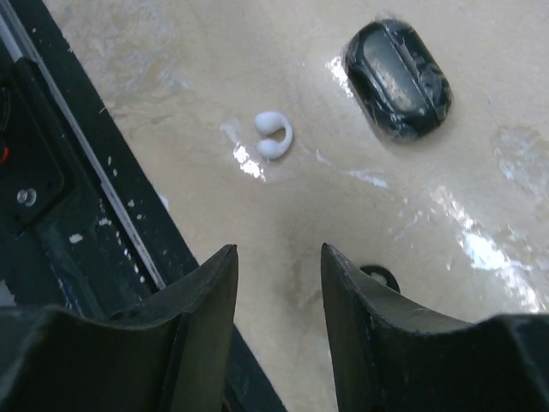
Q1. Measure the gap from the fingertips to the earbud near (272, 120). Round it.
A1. Around 0.09m.

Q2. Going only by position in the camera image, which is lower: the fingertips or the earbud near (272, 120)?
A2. The fingertips.

